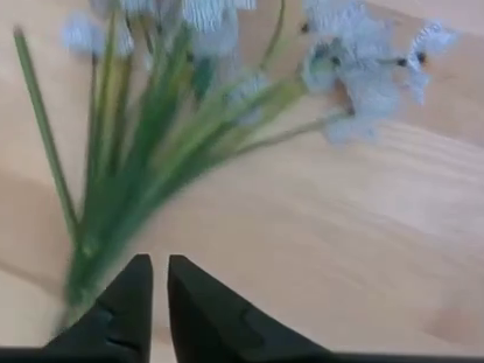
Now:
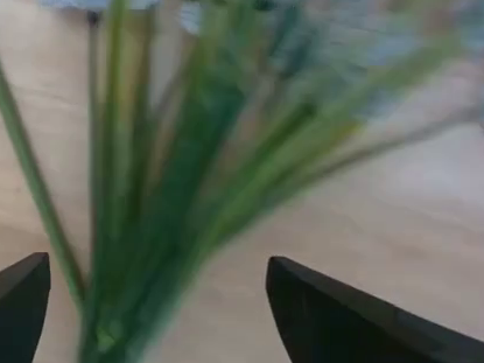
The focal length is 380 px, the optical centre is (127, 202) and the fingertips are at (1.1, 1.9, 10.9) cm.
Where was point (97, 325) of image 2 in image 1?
[82, 242]
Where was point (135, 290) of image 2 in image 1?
[108, 217]
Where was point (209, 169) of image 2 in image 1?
[154, 148]
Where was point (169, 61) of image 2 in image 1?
[138, 86]
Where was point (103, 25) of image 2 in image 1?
[100, 64]
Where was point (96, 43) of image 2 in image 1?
[95, 74]
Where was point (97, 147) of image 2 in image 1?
[91, 134]
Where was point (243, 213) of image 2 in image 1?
[174, 177]
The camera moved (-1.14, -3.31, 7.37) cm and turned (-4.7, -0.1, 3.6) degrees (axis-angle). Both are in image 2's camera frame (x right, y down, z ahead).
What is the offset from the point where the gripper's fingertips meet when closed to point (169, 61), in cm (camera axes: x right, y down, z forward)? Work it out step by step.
In image 1: (138, 86)
Lens distortion: small
Corrected for the turn = (138, 86) rotated by (4.7, 0.1, -3.6) degrees = (130, 50)
Parallax in x = 130 − 169 = -39 px
Pixels from centre = 130 − 127 = 3 px
Depth = (focal length × move right − pixels from centre × move ahead) ÷ parallax = (380 × (-1.14) − 3 × 7.37) ÷ (-39) = (-433.2 − 22.11) ÷ (-39) = -455.31 ÷ (-39) = 11.7 cm
Right of the camera = (x − centre x) × depth ÷ focal length = (169 − 127) × 11.7 ÷ 380 = 1.3 cm
Down from the camera = (y − centre y) × depth ÷ focal length = (61 − 202) × 11.7 ÷ 380 = -4.3 cm
From the fingertips = (right, down, depth) − fingertips = (1.3, -4.3, 11.7) − (1.1, 1.9, 10.9) = (0.2, -6.2, 0.8) cm
Between the fingers? no
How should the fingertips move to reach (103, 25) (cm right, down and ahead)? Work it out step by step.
In image 1: (100, 64)
Lens distortion: small
Corrected for the turn = (100, 64) rotated by (4.7, 0.1, -3.6) degrees = (90, 30)
Parallax in x = 90 − 103 = -13 px
Pixels from centre = 90 − 127 = -37 px
Depth = (focal length × move right − pixels from centre × move ahead) ÷ parallax = (380 × (-1.14) − (-37) × 7.37) ÷ (-13) = (-433.2 − (-272.69)) ÷ (-13) = -160.51 ÷ (-13) = 12.3 cm
Right of the camera = (x − centre x) × depth ÷ focal length = (103 − 127) × 12.3 ÷ 380 = -0.8 cm
Down from the camera = (y − centre y) × depth ÷ focal length = (25 − 202) × 12.3 ÷ 380 = -5.7 cm
From the fingertips = (right, down, depth) − fingertips = (-0.8, -5.7, 12.3) − (1.1, 1.9, 10.9) = (-1.9, -7.6, 1.4) cm
Between the fingers? no
